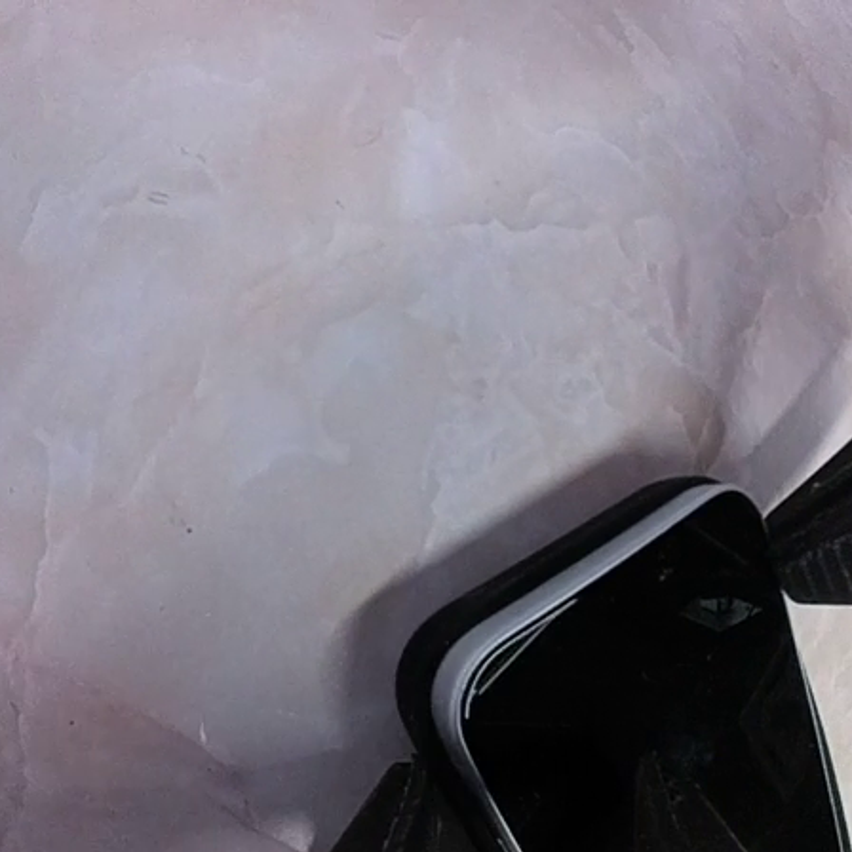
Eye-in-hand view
does the gripper need to shift right to line up with the phone located at (611, 693)
Write 1 for yes and 0 for no. 1
Looking through the gripper camera, what's the vertical distance between the gripper's aim line and the phone located at (611, 693)? Tell me briefly. Roughly 1 cm up.
